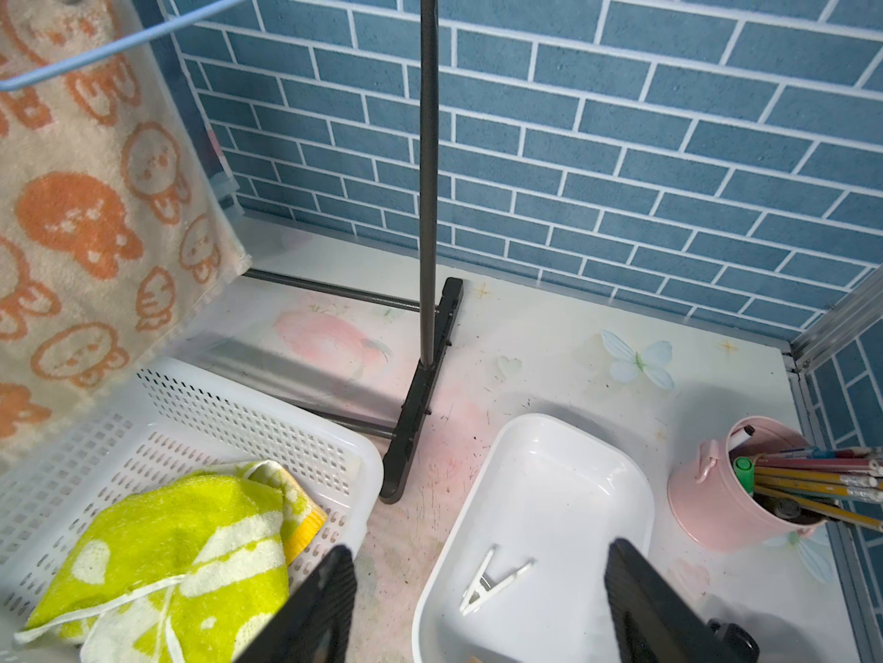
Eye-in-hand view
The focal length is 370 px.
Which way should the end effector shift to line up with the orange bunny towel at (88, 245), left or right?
left
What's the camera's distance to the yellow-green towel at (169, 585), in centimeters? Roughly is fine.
31 cm
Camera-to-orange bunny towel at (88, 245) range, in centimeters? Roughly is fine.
28 cm
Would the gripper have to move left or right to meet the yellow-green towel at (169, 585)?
left
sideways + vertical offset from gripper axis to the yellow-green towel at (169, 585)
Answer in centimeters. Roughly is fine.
left by 26 cm, then down by 22 cm
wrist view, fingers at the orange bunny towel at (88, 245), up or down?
up
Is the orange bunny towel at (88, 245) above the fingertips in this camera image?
yes
